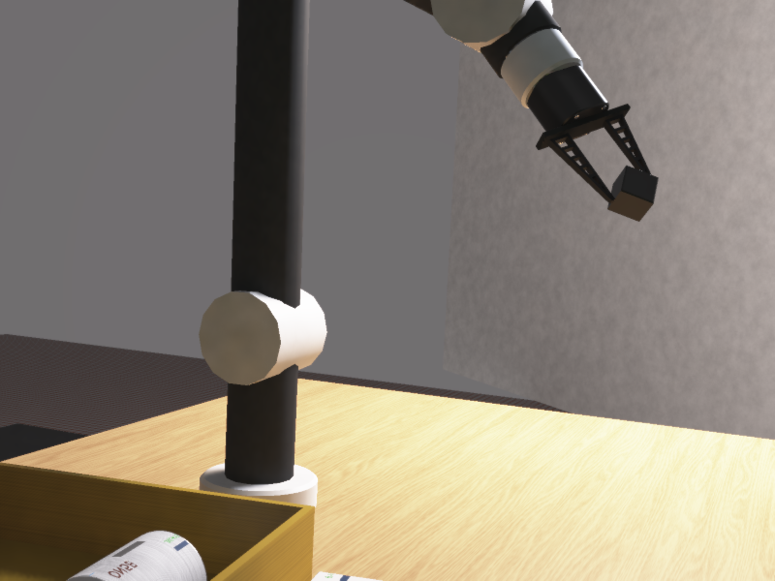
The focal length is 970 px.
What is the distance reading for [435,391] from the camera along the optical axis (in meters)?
5.23

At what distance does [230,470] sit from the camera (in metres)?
1.05

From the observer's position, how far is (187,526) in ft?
2.87

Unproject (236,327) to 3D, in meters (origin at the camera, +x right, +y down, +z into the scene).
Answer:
(-0.158, 0.039, 1.014)

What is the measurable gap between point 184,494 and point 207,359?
7.58 inches

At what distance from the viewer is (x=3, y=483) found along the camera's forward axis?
925mm

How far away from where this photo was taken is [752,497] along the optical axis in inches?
47.60

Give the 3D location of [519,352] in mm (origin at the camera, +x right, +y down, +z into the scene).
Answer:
(716, 338, 5246)

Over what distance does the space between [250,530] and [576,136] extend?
479 millimetres

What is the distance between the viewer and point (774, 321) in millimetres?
3724

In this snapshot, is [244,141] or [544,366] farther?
[544,366]

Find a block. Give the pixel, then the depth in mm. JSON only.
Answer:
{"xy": [634, 193], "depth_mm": 883}

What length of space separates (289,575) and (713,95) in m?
3.67

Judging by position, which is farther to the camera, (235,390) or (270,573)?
(235,390)

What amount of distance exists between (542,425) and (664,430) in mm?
200

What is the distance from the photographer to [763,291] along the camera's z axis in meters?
3.77

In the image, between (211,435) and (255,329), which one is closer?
(255,329)

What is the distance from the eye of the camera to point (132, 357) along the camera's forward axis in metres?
5.85
